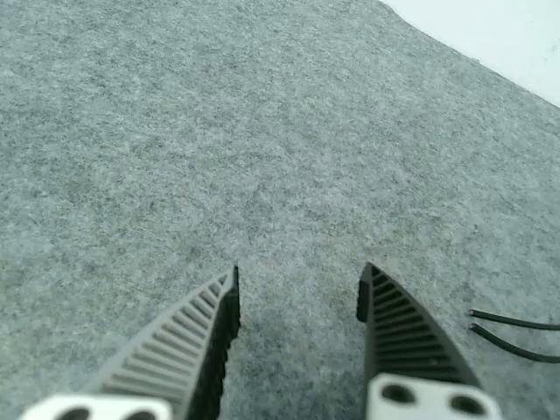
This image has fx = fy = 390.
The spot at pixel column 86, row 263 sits 7.2 in from the camera.
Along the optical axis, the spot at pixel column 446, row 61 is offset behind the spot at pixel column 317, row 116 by 3.8 in.
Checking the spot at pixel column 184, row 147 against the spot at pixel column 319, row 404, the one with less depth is the spot at pixel column 319, row 404.
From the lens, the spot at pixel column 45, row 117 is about 8.6 in away.
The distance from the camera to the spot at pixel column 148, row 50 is 10.7 in.
